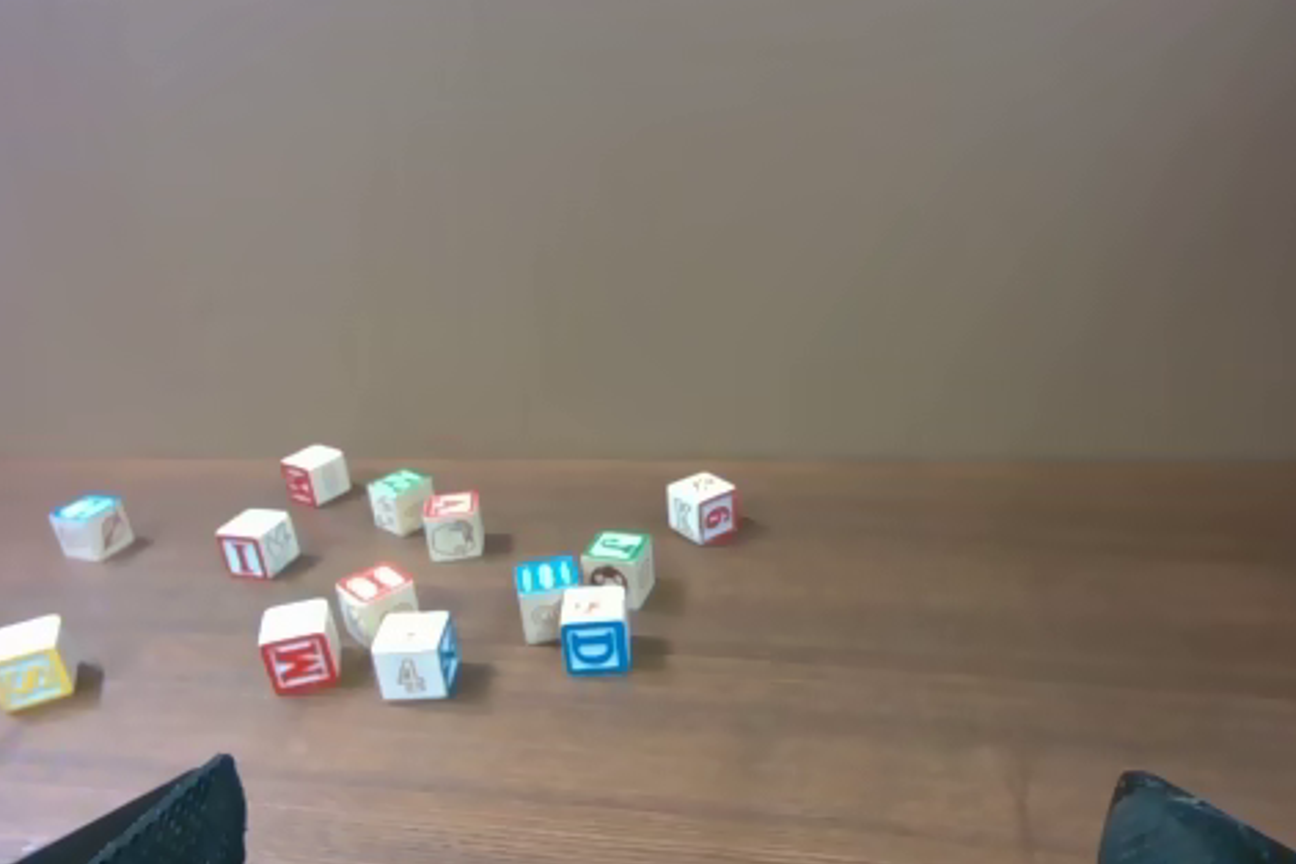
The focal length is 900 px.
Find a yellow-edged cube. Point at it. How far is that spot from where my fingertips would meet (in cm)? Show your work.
Where the fingertips would meet: pixel (672, 814), depth ≈ 9.5 cm
Yellow-edged cube: pixel (31, 670), depth ≈ 42.0 cm
Forward = object depth - fingertip depth = 42.0 - 9.5 = 32.5 cm
Right of the fingertips ≈ -30.5 cm
Down from the fingertips ≈ 5.2 cm
Straight-line distance = √(forward² + right² + down²) = √(32.5² + (-30.5)² + 5.2²) = 44.9 cm
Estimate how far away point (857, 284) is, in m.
0.573
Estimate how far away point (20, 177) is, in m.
0.624
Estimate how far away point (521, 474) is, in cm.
63.8
